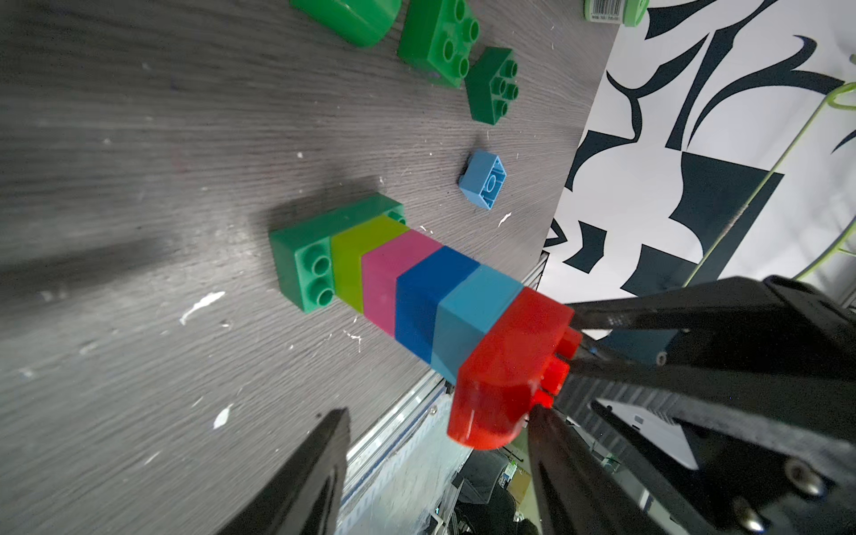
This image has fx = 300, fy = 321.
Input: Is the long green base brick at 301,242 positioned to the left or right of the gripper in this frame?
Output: left
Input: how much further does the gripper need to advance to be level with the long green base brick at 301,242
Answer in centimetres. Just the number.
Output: 4.8
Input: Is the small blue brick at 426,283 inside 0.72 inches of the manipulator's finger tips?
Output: no
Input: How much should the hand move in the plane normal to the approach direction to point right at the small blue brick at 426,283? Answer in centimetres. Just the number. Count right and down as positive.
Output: [-0.3, -3.3]
